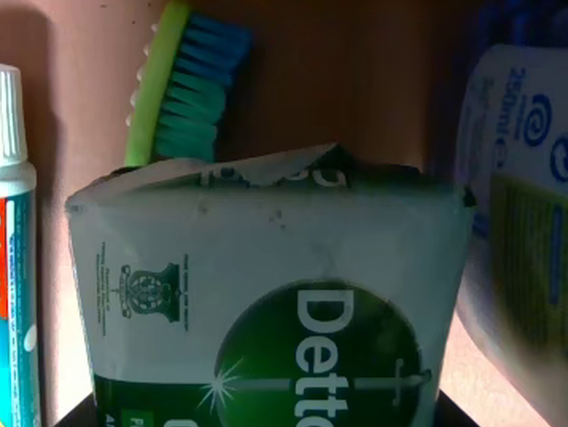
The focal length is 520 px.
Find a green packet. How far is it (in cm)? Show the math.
Pixel: (269, 265)
Edge pixels: (86, 333), (446, 333)
Size in pixels = 446 - 86 = 360 px
Real size ≈ 4.8 cm
Depth = focal length × real size / size in pixels = 520 × 4.8 / 360 = 6.9 cm
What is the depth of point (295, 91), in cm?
11.0
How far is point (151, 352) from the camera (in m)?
0.066
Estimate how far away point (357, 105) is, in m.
0.111
